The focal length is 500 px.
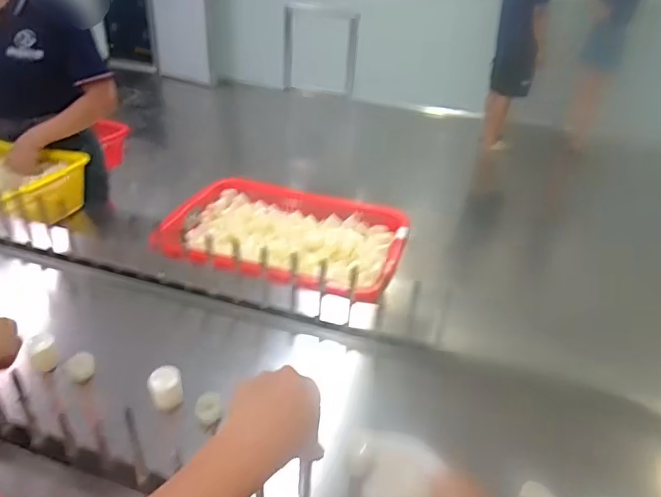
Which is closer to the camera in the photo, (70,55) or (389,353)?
(389,353)

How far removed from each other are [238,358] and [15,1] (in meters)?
1.186

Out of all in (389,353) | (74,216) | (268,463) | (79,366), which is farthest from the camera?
(74,216)

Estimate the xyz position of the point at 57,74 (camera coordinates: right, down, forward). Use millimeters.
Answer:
(-840, -535, 1535)

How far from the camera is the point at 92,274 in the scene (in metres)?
0.958

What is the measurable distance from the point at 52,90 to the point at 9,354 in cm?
127.8

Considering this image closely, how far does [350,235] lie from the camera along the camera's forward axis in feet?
3.825

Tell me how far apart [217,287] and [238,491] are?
1.917ft

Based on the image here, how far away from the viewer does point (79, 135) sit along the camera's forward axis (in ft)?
5.140

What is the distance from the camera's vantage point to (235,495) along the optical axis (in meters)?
0.335

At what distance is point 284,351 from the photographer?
0.869 meters

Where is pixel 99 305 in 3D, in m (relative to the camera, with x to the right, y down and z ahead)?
(-0.422, 0.104, 0.914)

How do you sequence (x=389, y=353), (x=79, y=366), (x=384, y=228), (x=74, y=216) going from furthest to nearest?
(x=74, y=216) → (x=384, y=228) → (x=389, y=353) → (x=79, y=366)

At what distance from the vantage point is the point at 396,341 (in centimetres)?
85.6

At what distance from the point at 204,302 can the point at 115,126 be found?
4.970ft

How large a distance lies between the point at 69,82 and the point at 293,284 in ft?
3.911

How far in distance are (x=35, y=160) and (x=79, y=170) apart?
0.545 feet

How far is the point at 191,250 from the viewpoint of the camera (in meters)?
0.892

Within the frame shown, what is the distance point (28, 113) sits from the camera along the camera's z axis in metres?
1.568

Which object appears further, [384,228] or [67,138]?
[67,138]

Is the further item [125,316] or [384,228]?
[384,228]

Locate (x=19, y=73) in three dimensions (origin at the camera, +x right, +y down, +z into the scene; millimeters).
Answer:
(-900, -506, 1446)

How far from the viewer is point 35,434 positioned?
0.651 m
